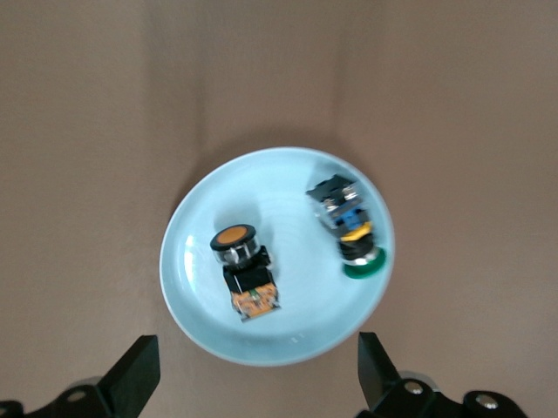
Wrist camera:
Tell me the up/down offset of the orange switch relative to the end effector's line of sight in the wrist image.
up: 17 millimeters
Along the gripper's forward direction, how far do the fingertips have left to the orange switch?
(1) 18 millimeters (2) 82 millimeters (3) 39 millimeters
2
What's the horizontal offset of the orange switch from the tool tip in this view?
left: 18 millimeters
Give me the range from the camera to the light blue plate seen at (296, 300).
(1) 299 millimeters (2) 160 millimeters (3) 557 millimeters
1
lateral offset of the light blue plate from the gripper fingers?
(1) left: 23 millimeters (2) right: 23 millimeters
2
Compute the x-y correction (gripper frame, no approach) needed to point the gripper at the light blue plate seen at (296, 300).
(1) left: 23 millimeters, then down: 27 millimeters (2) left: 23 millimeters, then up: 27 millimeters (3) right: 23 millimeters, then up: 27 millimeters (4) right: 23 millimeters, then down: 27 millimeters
4
